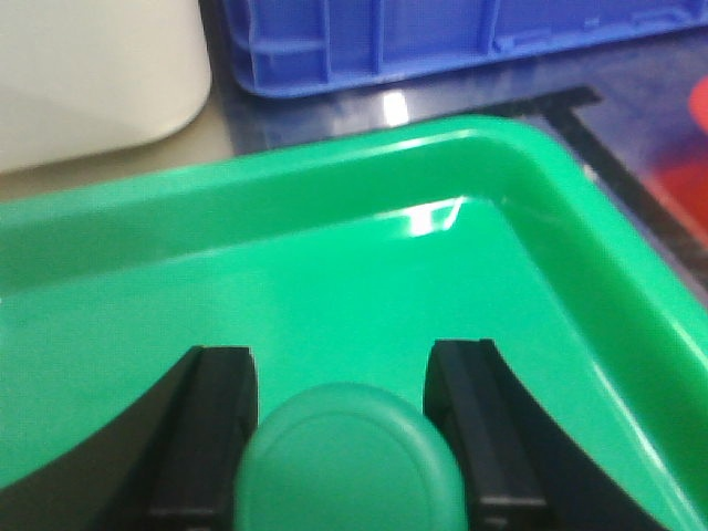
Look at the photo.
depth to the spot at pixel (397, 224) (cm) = 23.4
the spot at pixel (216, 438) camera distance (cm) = 8.6
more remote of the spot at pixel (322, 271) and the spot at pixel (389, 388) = spot at pixel (322, 271)
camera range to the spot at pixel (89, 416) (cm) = 18.2
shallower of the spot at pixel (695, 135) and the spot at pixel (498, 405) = spot at pixel (498, 405)
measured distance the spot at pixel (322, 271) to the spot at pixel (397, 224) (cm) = 4.0
